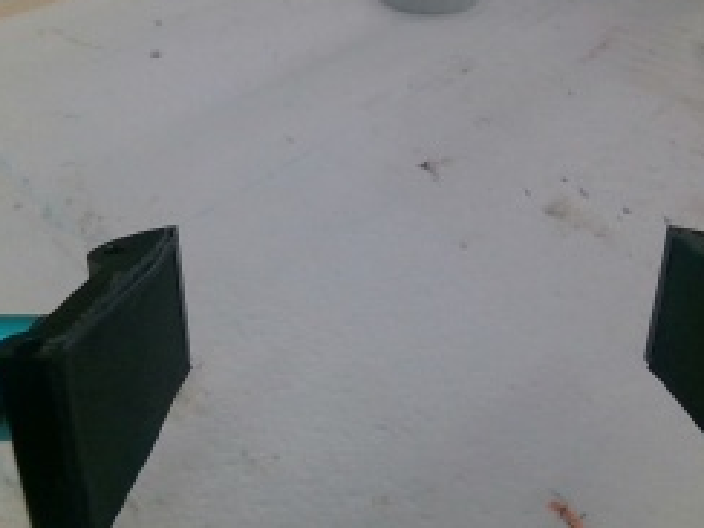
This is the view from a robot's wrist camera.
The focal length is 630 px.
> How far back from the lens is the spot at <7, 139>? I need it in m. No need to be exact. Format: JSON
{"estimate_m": 0.26}
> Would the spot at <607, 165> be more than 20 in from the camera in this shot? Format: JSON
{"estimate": false}
